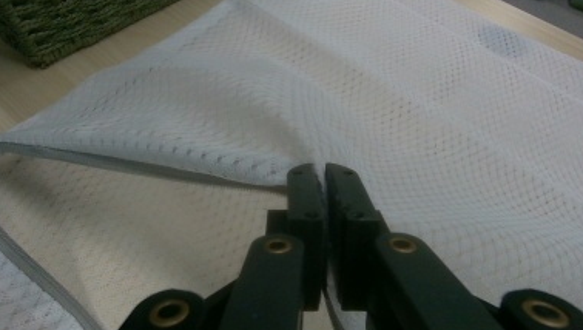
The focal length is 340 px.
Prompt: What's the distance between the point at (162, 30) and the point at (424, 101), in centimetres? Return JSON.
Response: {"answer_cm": 22.2}

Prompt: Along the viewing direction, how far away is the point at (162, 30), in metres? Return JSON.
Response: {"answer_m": 0.276}

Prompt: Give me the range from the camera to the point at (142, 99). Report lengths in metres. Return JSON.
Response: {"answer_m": 0.198}

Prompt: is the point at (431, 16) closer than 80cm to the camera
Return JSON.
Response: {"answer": true}

